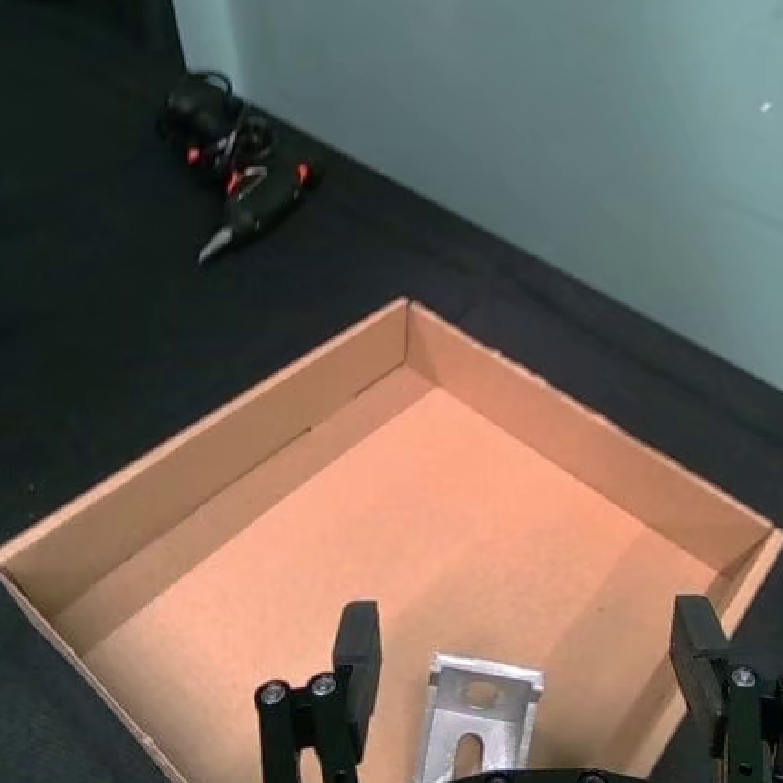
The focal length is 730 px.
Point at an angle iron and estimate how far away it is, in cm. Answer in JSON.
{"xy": [478, 719], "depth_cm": 24.3}
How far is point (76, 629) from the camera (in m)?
0.257
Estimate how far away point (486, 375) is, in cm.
34.1
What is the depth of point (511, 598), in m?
0.288
